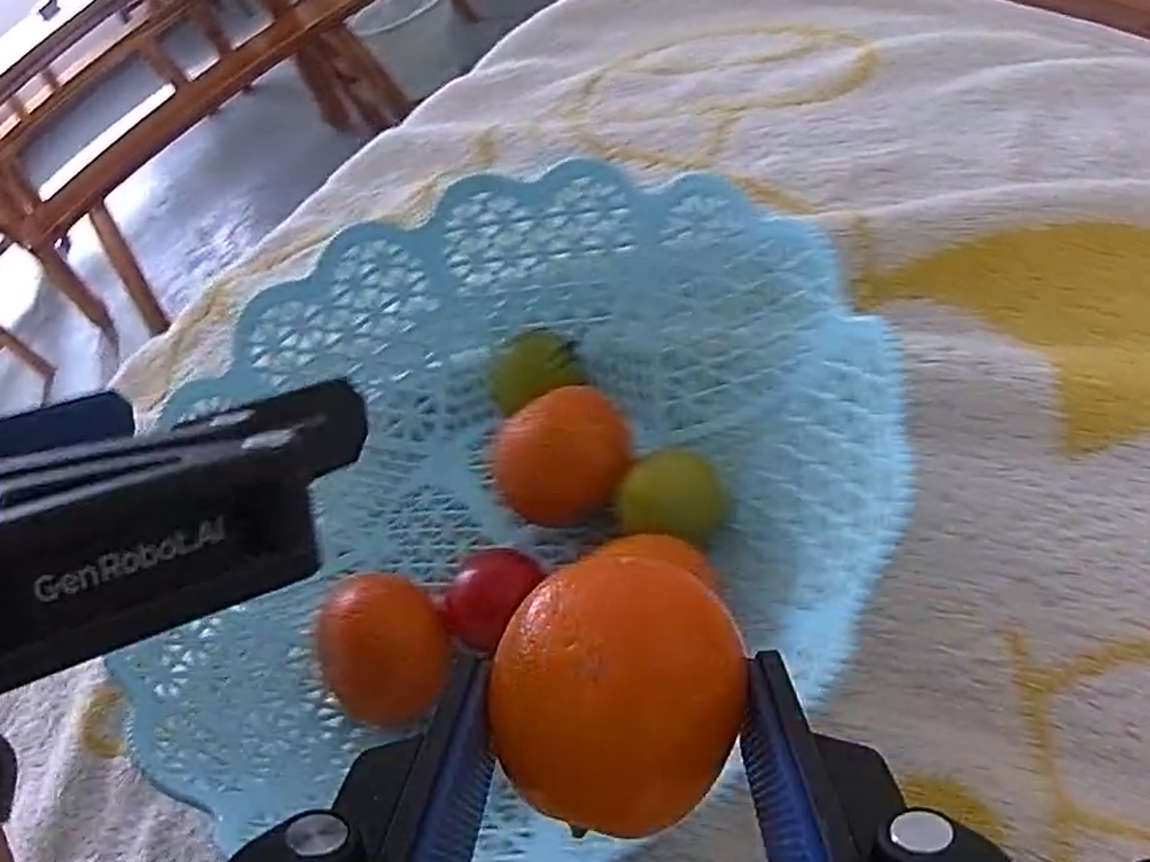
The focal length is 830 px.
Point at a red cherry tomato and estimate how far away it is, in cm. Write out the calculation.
Location: (487, 589)
Edge pixels: (457, 637), (517, 550)
Span in the image = sqrt((517 - 457)^2 + (637 - 550)^2) = 106 px
Physical span ≈ 2.7 cm
Distance from the camera = focal length * physical span / span in the image = 830 * 2.7 / 106 = 21.1 cm
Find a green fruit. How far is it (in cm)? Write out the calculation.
Location: (674, 493)
Edge pixels: (621, 485), (728, 502)
Span in the image = sqrt((728 - 621)^2 + (502 - 485)^2) = 108 px
Physical span ≈ 2.7 cm
Distance from the camera = focal length * physical span / span in the image = 830 * 2.7 / 108 = 20.8 cm
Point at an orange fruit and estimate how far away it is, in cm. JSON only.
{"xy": [621, 661], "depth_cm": 10.4}
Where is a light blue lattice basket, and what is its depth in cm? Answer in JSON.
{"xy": [703, 311], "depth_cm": 23.8}
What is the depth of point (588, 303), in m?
0.259
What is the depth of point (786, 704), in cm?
9.9
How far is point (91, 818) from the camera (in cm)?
21.5
